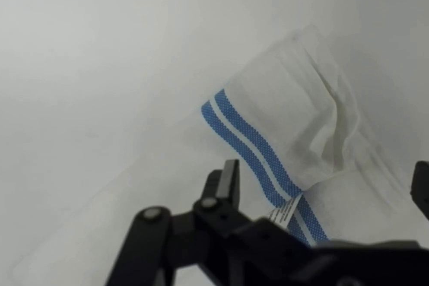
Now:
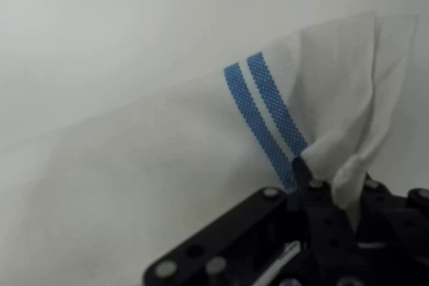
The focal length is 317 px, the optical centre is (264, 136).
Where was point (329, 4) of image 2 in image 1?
[298, 30]
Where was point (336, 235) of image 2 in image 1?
on the gripper
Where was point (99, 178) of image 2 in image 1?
[167, 198]
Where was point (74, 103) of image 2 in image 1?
[132, 149]
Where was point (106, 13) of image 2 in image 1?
[132, 77]
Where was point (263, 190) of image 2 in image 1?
on the gripper
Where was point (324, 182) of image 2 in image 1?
on the gripper
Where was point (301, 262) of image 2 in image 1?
on the gripper
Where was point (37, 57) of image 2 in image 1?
[94, 122]
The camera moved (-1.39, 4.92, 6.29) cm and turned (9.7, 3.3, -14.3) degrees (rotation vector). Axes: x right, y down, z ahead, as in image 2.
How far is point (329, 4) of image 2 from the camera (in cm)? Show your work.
Match in image 1: (298, 30)
Lens distortion: small
With the camera's turn undone = (298, 30) rotated by (-9.7, -3.3, 14.3) degrees = (296, 96)
Shift in y = 96 - 4 = 92 px
Pixels from centre = 96 - 136 = -40 px
Depth = (focal length × move down - pixels from centre × move ahead) / shift = (317 × 4.92 - (-40) × 6.29) / 92 = (1559.64 - (-251.6)) / 92 = 1811.24 / 92 = 19.7 cm
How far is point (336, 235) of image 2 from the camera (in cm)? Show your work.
Match in image 1: it moves with the camera, so can't triangulate
Depth by eye ≈ 9.2 cm
